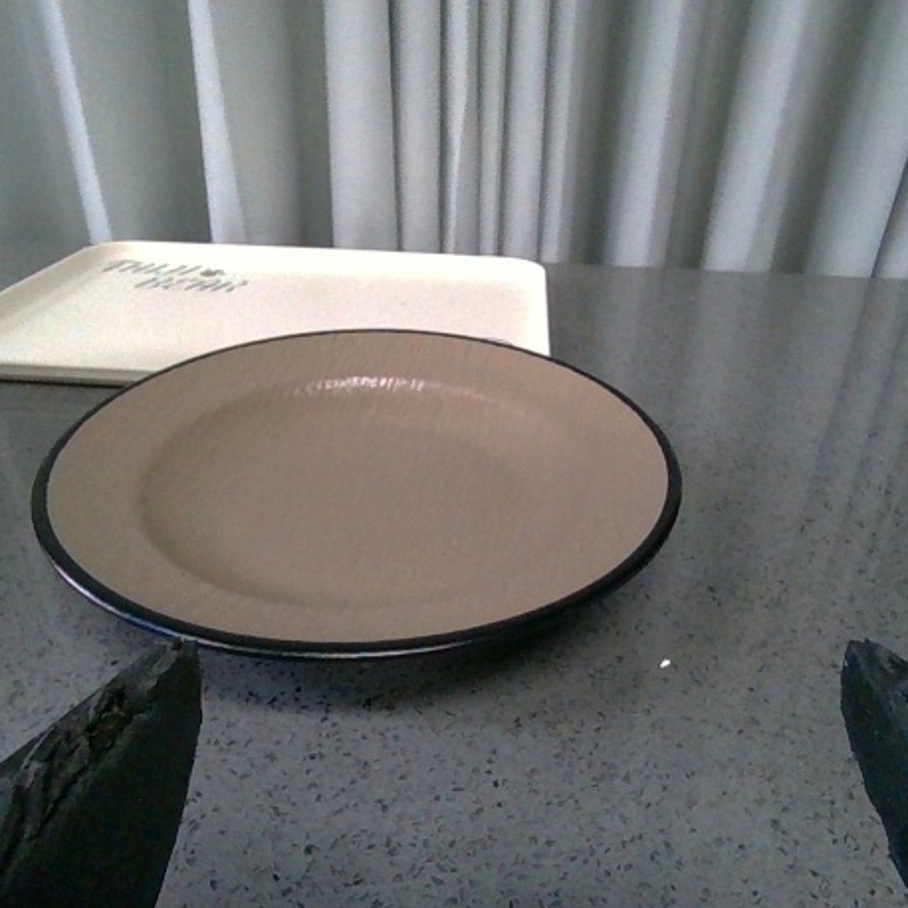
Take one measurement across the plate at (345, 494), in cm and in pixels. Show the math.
Actual size ≈ 21.3 cm
Opposite edges: (32, 494), (679, 494)
Apparent size = 679 - 32 = 647 px
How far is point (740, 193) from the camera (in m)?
0.665
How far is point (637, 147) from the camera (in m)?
0.653
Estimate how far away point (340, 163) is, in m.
0.667
